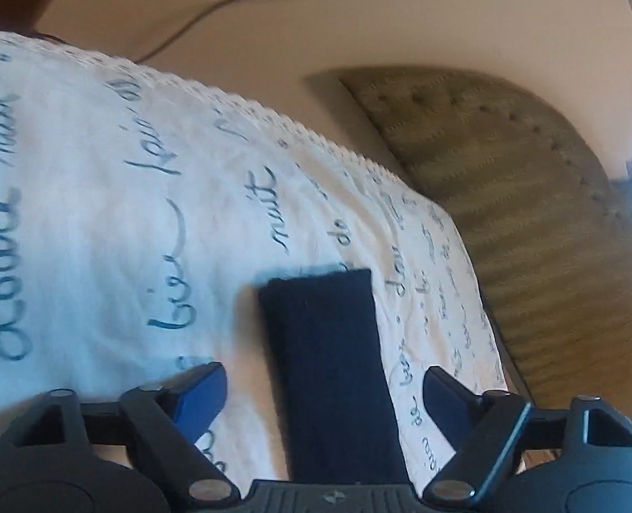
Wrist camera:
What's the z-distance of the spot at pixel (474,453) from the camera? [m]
0.069 metres
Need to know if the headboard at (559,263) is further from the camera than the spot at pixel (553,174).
yes
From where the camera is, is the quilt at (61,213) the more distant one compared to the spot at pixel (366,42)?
no
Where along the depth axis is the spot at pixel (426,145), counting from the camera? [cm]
58.0 centimetres
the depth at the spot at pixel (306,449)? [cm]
17.4 centimetres
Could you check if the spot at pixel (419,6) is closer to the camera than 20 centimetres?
no
